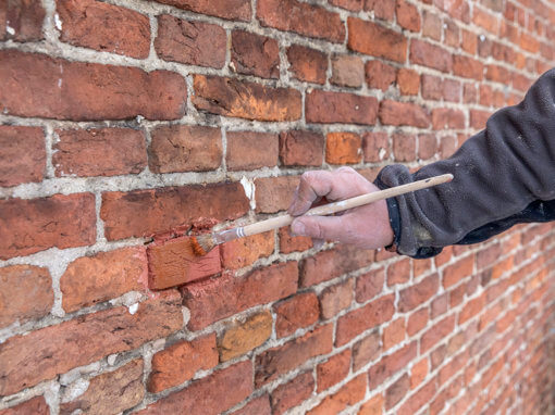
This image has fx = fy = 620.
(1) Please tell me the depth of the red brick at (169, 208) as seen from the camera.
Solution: Roughly 68 cm.
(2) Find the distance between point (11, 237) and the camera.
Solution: Roughly 57 cm.
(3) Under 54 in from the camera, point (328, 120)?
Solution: Yep.
